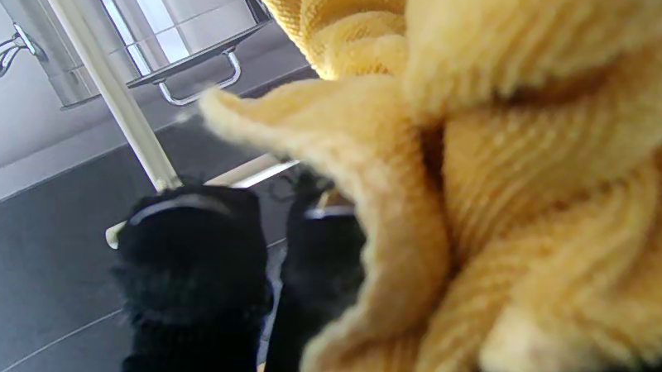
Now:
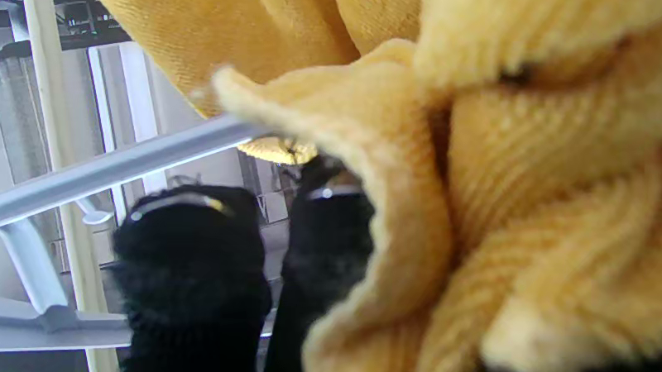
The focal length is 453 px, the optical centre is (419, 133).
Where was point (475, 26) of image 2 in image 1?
moved
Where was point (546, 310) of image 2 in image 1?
moved
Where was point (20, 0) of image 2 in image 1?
out of view
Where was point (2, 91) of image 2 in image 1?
out of view
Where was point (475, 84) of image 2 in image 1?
moved
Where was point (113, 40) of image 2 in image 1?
out of view
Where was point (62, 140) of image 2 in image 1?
out of view
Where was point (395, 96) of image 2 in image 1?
moved
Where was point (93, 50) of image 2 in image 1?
out of view
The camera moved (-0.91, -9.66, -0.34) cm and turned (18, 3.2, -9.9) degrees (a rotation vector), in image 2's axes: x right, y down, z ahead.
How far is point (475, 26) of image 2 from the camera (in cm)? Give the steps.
Same point in image 1: it moved, so can't triangulate
Depth ≈ 5.1 cm
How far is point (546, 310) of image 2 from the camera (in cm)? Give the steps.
Same point in image 1: it moved, so can't triangulate
Depth ≈ 4.9 cm
